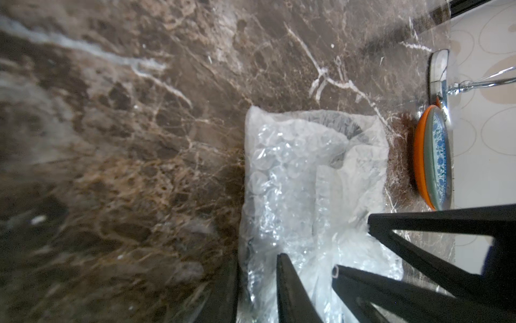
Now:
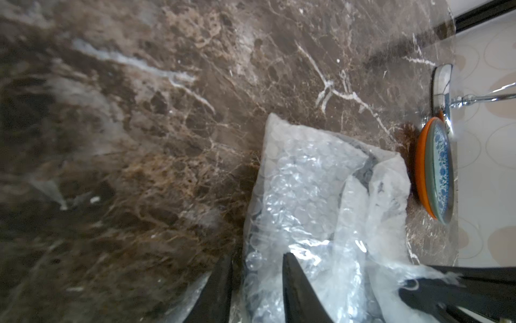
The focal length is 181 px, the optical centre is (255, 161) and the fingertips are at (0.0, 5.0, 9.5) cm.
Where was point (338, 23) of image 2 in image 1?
[331, 4]
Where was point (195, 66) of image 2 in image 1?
[165, 52]
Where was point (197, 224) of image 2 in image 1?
[175, 238]
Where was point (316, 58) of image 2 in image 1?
[308, 43]
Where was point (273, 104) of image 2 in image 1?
[261, 95]
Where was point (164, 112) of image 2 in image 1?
[127, 108]
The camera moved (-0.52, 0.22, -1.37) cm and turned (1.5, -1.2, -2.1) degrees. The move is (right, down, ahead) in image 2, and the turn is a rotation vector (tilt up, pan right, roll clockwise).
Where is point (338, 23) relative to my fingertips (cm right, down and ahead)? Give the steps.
In image 1: (331, 4)
Lens distortion: small
Without the rotation = (331, 4) rotated by (-1.5, 1.2, 2.1) degrees = (339, 14)
Disparity in y = 14 − 23 = -9 px, too small to triangulate
Estimated depth ≈ 17.3 cm
Right of the camera ≈ 8.0 cm
Down from the camera ≈ -12.4 cm
From the fingertips = (right, down, depth) − fingertips = (8.0, -12.4, 17.3) − (0.0, 5.0, 9.5) = (8.0, -17.4, 7.8) cm
Between the fingers? no
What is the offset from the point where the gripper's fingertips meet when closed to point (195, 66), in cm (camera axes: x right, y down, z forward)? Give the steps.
In image 1: (165, 52)
Lens distortion: small
Without the rotation = (165, 52) rotated by (-1.5, 1.2, 2.1) degrees = (175, 56)
Disparity in x = 175 − 195 = -20 px
Pixels from centre = 175 − 255 = -80 px
Depth = (focal length × move right − pixels from centre × move ahead) / disparity = (181 × (-0.52) − (-80) × (-1.37)) / (-20) = (-94.12 − 109.6) / (-20) = -203.72 / (-20) = 10.2 cm
Right of the camera ≈ -3.4 cm
Down from the camera ≈ -5.0 cm
From the fingertips = (right, down, depth) − fingertips = (-3.4, -5.0, 10.2) − (0.0, 5.0, 9.5) = (-3.4, -10.0, 0.7) cm
Between the fingers? no
